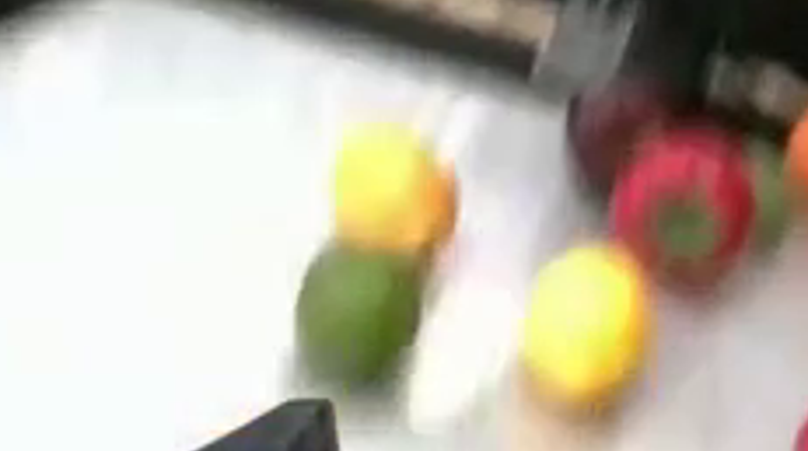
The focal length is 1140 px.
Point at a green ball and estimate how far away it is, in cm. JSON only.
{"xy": [362, 284], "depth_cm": 41.3}
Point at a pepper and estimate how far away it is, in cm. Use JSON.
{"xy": [687, 180], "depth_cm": 52.5}
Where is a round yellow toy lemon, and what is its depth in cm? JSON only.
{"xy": [585, 333], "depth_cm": 43.0}
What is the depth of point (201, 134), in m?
0.568
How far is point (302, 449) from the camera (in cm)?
9.4
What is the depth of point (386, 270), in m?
0.420
